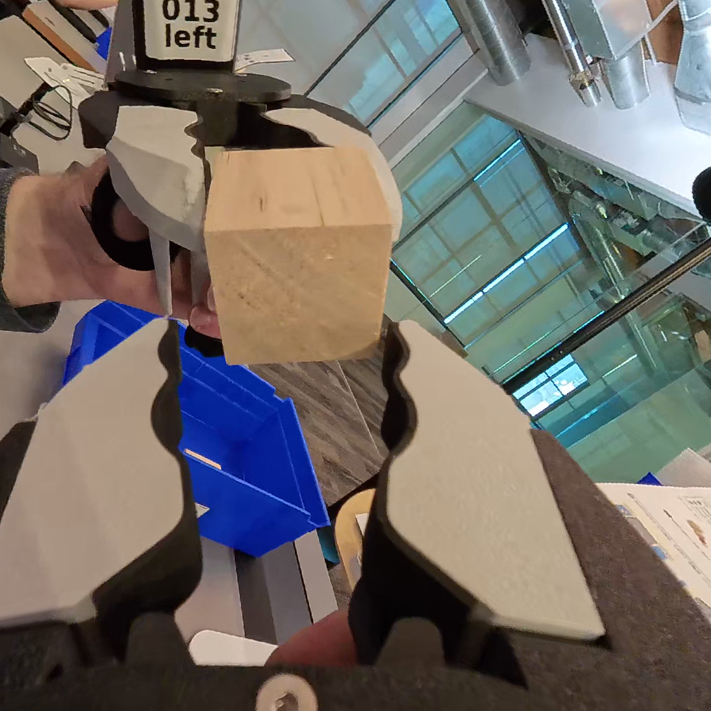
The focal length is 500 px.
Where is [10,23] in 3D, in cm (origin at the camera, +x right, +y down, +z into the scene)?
(-95.9, -91.5, 125.6)

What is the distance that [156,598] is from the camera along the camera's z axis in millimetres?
65

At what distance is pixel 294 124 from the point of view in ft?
0.568

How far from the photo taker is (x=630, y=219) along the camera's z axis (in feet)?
17.124

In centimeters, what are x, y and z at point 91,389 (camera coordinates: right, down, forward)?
(-5.2, 0.7, 9.0)

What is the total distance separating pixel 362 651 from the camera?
0.094 m

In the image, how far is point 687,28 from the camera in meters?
2.954

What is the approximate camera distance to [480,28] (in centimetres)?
455.7

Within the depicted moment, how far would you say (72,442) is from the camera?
0.078 metres

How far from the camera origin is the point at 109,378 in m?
0.094

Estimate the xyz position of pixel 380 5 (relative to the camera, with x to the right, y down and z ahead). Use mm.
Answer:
(162, -3256, 4791)

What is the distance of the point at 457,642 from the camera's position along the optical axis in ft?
0.221

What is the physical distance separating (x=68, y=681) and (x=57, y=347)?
567mm
